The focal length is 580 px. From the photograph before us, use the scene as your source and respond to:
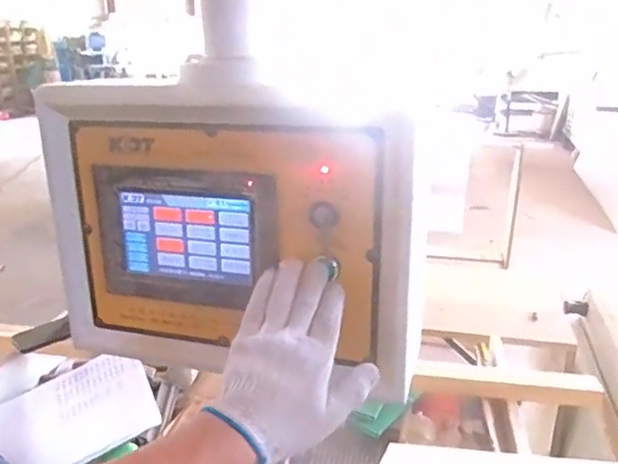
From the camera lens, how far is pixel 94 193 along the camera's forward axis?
64.7cm

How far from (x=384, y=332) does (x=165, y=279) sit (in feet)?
0.81

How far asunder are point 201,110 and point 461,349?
94.7cm

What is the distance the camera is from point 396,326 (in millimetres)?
569

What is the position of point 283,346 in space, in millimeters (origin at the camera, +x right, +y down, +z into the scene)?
(-21, 97, 491)

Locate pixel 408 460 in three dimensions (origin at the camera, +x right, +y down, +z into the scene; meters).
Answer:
(0.151, 0.346, 0.884)

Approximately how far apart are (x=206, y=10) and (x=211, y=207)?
202 mm

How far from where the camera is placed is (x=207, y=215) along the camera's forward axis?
60.4cm

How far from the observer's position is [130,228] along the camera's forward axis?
636mm

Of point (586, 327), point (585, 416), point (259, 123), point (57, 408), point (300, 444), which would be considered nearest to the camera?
point (300, 444)

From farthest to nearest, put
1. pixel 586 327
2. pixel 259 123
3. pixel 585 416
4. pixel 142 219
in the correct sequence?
pixel 586 327 > pixel 585 416 > pixel 142 219 > pixel 259 123

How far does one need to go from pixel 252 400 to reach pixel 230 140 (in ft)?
0.85

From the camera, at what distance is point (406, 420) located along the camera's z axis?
104.9cm

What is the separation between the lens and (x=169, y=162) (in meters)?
0.61

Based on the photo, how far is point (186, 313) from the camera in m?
0.65

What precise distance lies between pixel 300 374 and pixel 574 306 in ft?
4.58

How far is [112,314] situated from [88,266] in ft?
0.21

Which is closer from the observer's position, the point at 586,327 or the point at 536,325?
the point at 536,325

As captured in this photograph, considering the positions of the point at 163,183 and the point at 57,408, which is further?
the point at 57,408

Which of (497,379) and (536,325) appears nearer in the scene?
(497,379)

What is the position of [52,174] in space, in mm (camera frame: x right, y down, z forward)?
(-293, -66, 653)

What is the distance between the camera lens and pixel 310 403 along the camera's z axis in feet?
1.57

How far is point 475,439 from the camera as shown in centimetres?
101.5
